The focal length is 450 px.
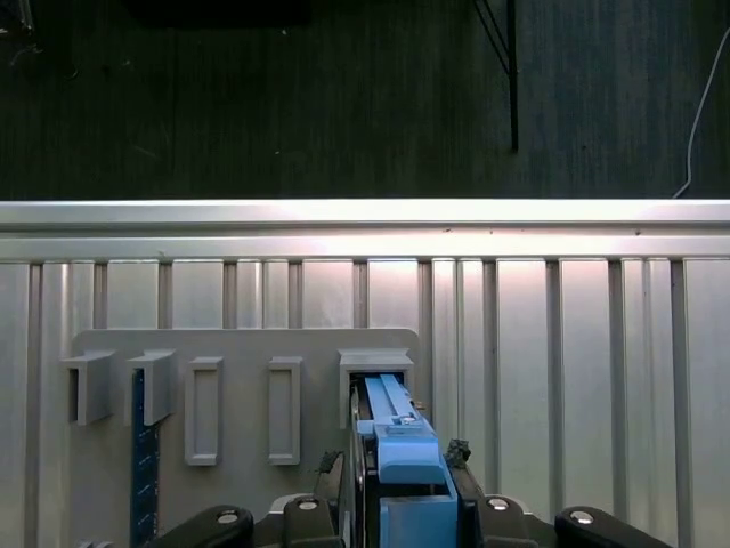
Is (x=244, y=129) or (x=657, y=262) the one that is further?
(x=244, y=129)

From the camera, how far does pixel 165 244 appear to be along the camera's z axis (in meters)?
0.274

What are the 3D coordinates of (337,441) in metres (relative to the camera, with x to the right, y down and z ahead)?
(-0.015, 0.094, 0.264)

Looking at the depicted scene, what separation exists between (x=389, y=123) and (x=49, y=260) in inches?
36.77

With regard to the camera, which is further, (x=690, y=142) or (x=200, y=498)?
(x=690, y=142)

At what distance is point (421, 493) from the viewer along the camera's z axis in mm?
122

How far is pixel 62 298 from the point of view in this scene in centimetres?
27.1

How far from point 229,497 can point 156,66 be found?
1.116m

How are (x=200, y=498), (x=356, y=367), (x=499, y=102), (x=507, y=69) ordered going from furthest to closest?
(x=499, y=102), (x=507, y=69), (x=200, y=498), (x=356, y=367)

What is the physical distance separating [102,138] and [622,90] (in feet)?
4.234

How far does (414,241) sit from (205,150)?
93.7cm

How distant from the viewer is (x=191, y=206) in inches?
10.80

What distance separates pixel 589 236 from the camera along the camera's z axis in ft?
0.923

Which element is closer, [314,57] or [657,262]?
[657,262]

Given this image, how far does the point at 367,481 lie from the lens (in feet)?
0.404

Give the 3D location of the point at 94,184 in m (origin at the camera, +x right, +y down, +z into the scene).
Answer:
(-0.642, -0.228, 1.067)

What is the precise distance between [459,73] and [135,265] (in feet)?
3.420

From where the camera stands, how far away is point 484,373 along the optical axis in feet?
0.911

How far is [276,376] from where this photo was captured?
0.258 m

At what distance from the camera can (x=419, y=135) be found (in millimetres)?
1094

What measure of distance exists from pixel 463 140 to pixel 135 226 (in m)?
0.959

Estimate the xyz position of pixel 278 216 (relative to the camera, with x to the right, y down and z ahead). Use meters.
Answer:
(-0.051, -0.039, 0.276)

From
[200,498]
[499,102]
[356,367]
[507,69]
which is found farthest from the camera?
[499,102]
